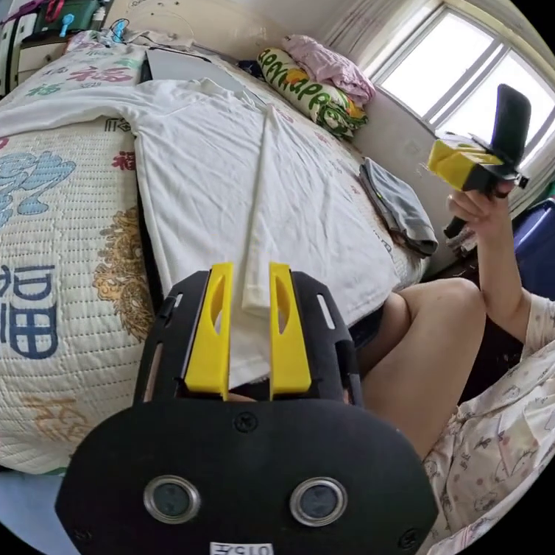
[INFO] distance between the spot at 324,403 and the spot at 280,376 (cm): 1.8
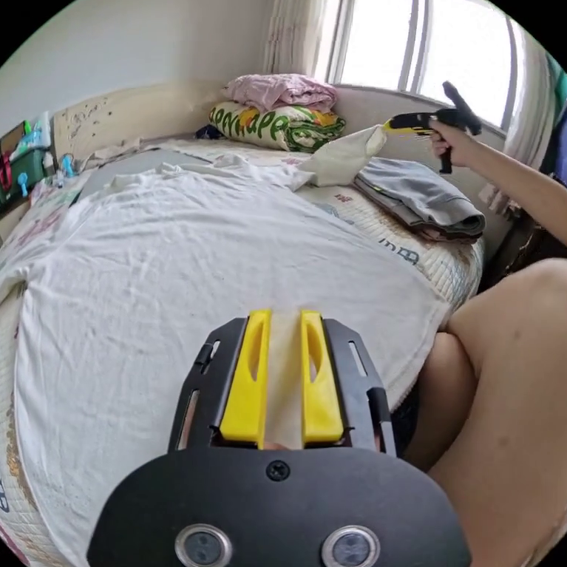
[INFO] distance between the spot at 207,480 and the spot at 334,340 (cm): 7.7
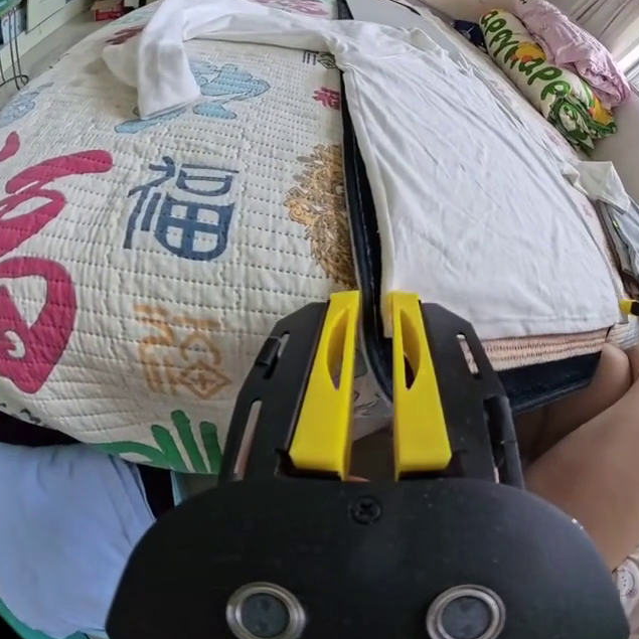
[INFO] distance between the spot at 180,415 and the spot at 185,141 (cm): 23.0
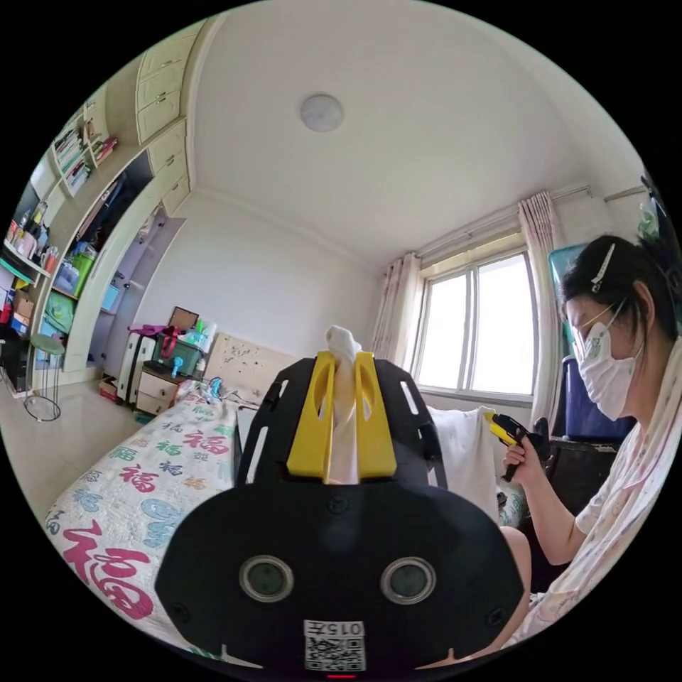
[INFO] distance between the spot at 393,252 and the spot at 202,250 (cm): 289.9
